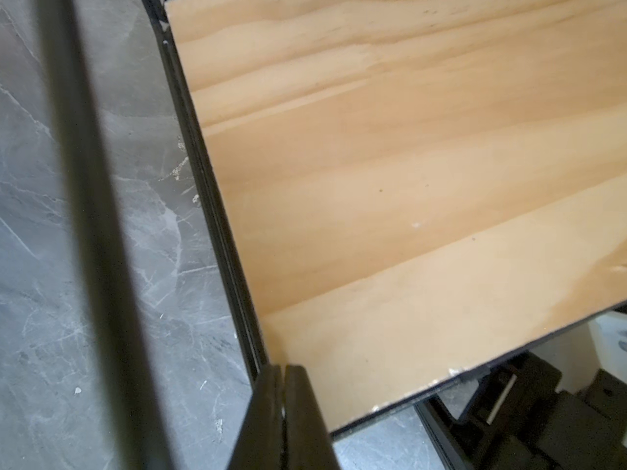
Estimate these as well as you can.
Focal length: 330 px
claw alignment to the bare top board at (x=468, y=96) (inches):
right 3.1 / up 2.5
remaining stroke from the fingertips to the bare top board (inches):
3.0
